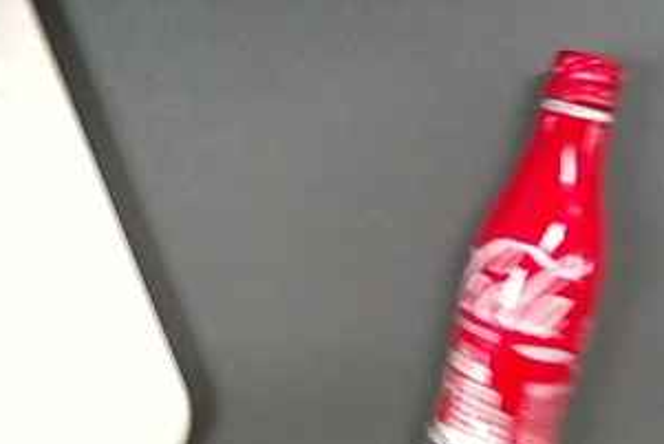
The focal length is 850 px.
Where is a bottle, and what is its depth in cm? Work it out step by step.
Location: (528, 294)
Edges: (465, 273), (594, 305)
Size in the image = sqrt((594 - 465)^2 + (305 - 273)^2) = 133 px
True size ≈ 5.0 cm
Depth = focal length * true size / size in the image = 850 * 5.0 / 133 = 32.0 cm
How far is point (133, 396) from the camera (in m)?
0.380
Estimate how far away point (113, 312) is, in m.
0.371
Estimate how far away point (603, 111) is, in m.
0.313
